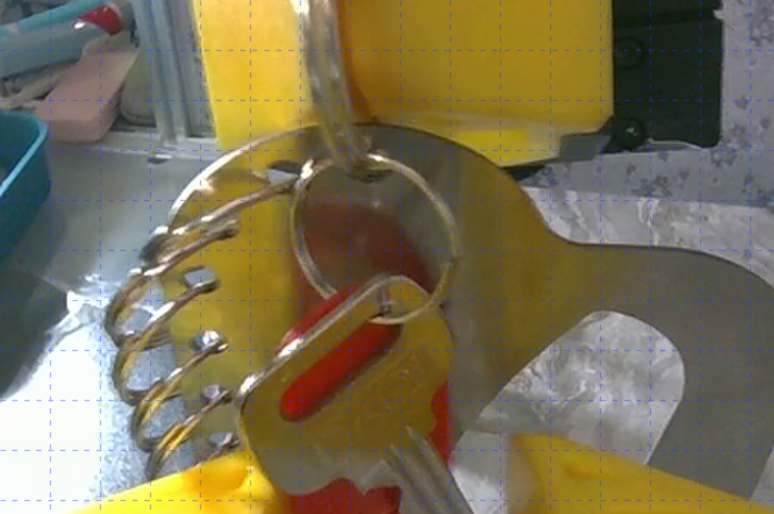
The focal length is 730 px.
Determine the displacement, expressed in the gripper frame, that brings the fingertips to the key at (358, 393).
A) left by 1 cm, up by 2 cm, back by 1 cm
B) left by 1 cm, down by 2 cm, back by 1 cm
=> A) left by 1 cm, up by 2 cm, back by 1 cm
